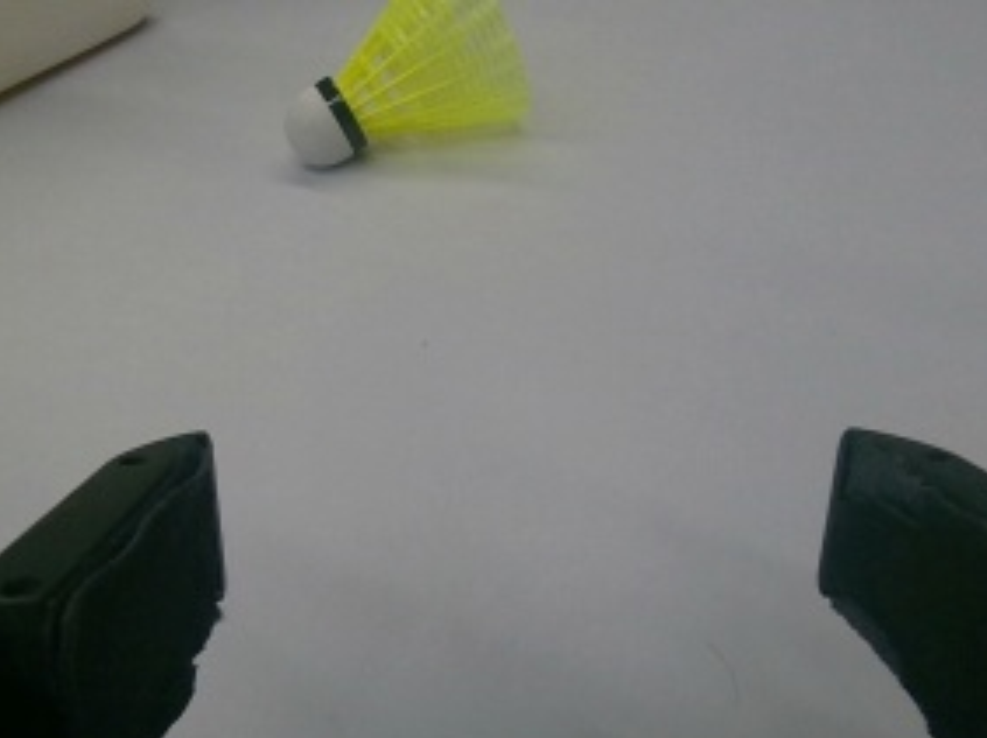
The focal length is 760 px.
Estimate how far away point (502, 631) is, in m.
0.143
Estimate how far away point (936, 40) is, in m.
0.309
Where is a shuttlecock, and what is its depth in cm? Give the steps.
Position in the image: (428, 78)
Opposite edges: (299, 98), (514, 48)
Apparent span = sqrt((514 - 299)^2 + (98 - 48)^2) = 221 px
Real span: about 7.5 cm
Distance from the camera = focal length * real span / apparent span = 760 * 7.5 / 221 = 25.8 cm
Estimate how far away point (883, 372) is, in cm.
18.1
